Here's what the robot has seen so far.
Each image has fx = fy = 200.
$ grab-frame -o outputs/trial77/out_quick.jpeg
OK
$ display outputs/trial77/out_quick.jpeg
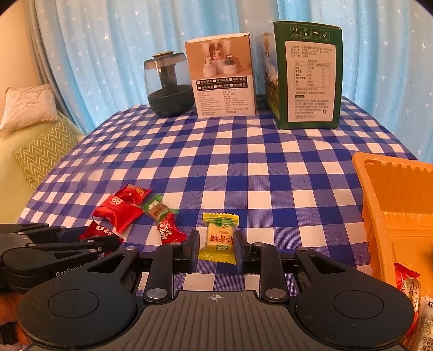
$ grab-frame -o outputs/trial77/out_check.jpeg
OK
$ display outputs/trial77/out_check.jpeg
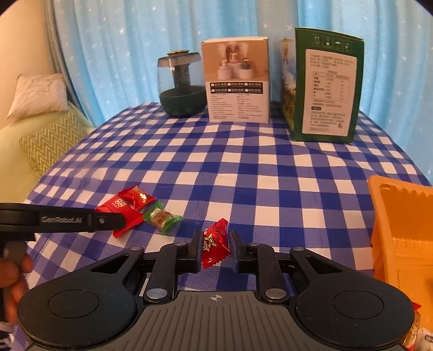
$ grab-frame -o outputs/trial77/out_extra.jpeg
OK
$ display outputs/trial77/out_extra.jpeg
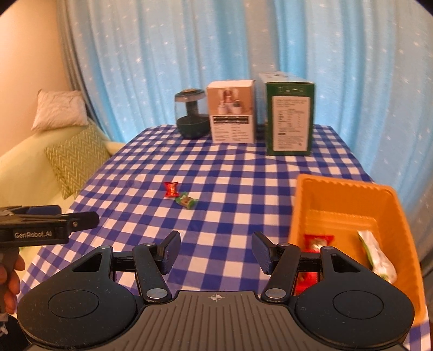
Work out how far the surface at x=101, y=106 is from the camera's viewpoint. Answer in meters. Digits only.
1.240

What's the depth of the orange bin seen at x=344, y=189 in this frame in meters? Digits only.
0.323

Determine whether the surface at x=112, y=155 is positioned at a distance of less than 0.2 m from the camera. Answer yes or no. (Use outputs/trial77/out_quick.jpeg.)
No

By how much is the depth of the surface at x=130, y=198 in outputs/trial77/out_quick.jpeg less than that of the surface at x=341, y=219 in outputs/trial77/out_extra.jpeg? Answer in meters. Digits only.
0.076

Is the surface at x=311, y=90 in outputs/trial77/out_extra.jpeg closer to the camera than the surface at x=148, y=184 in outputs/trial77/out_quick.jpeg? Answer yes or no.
No

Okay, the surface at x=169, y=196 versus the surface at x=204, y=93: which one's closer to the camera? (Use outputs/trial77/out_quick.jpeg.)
surface at x=169, y=196

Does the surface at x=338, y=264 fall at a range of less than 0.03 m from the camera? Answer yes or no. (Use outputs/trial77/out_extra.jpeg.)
No

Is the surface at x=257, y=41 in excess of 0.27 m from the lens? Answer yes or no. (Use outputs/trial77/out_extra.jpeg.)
Yes

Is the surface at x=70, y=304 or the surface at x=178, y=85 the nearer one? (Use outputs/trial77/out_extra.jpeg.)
surface at x=70, y=304

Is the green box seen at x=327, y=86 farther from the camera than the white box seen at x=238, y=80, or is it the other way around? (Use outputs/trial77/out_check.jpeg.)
white box

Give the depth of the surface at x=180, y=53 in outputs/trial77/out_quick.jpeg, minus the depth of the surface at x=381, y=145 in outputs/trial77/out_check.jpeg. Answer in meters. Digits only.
0.099

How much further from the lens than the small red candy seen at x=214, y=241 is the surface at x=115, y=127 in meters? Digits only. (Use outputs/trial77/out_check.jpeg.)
0.361

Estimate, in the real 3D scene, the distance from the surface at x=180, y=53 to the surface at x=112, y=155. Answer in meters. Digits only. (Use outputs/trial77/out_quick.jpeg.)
0.293

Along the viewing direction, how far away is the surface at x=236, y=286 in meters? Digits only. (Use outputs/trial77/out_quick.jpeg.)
0.165

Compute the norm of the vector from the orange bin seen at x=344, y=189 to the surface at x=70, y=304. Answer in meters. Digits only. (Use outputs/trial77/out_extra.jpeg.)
0.400

